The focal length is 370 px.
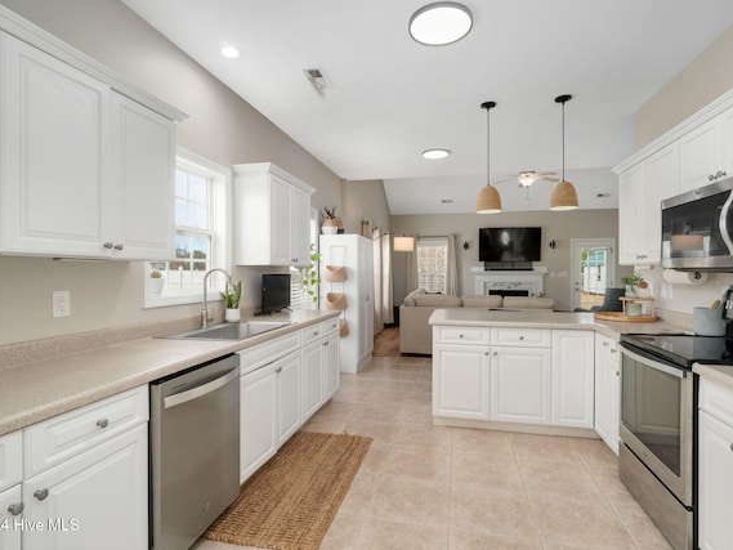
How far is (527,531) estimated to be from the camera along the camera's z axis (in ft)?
6.21

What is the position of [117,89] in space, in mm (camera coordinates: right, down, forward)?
(-1152, -859, 1751)

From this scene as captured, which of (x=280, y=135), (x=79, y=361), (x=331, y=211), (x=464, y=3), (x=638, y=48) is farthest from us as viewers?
(x=331, y=211)

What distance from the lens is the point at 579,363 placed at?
9.49ft

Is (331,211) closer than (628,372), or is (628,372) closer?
(628,372)

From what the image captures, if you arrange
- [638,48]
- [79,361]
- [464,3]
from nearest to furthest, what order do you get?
[79,361]
[464,3]
[638,48]

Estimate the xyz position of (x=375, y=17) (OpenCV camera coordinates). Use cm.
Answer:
(5, -151, 218)

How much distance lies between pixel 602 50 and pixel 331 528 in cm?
335

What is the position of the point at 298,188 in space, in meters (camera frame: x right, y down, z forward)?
(-0.66, -0.84, 3.63)

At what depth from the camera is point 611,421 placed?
2.57 metres

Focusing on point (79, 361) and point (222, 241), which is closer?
point (79, 361)

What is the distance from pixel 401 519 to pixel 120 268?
2054 millimetres

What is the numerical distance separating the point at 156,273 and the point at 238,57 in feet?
5.22

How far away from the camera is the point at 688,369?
163cm

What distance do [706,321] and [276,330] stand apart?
8.65 feet

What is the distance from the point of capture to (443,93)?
3.09m

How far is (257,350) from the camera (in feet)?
7.50

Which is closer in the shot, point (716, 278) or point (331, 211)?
point (716, 278)

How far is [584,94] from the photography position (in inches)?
121

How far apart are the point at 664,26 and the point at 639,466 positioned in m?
2.59

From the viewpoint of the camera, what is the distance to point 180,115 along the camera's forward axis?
6.98 ft

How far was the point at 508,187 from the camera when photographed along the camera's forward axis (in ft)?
28.2

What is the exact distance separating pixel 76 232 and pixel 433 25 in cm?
214
